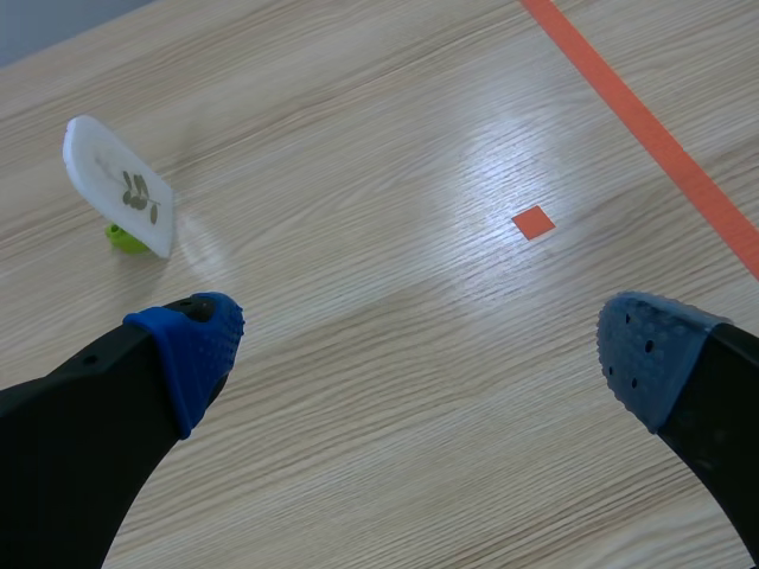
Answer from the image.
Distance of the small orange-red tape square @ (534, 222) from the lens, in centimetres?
Approximately 30.5 cm.

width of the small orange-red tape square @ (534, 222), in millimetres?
Approximately 20 mm.

